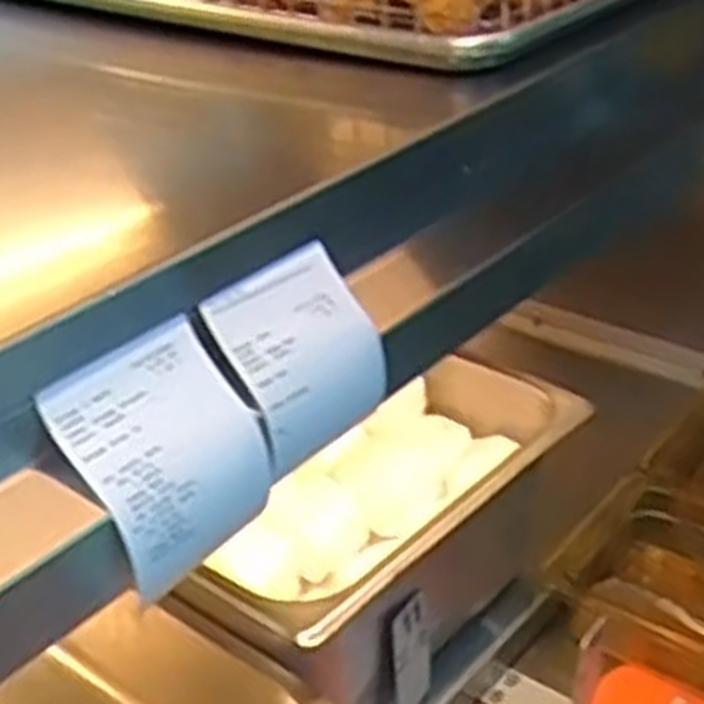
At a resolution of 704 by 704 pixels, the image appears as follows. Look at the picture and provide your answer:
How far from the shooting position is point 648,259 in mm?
1097

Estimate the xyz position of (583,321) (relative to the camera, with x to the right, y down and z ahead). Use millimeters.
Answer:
(238, -32, 1199)

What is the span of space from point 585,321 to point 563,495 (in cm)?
23.5

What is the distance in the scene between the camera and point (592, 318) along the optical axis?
1.192 metres

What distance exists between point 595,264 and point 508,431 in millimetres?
297

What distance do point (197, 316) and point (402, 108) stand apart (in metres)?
0.257

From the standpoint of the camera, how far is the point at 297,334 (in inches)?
20.04

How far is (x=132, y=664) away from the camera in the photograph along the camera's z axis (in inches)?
31.48

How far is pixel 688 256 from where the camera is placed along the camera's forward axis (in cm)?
108.6

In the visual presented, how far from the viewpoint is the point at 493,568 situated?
0.940m

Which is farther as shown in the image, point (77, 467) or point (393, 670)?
point (393, 670)

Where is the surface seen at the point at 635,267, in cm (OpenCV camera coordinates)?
(27.0, -8.1, 111.2)

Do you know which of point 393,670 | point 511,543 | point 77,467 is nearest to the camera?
point 77,467

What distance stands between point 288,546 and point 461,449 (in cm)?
19.3

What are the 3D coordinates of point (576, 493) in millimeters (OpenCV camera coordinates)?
(254, 161, 1326)

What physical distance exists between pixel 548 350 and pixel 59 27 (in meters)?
0.621

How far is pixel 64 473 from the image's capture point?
0.441 metres

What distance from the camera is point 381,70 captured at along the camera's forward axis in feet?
2.286

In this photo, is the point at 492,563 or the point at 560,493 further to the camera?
the point at 560,493

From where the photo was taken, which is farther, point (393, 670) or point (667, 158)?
point (667, 158)

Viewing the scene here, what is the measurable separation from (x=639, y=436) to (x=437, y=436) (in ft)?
1.368

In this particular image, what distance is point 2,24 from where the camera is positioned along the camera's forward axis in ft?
2.992

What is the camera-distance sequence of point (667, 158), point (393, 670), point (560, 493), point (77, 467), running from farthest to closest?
point (560, 493) > point (667, 158) > point (393, 670) > point (77, 467)
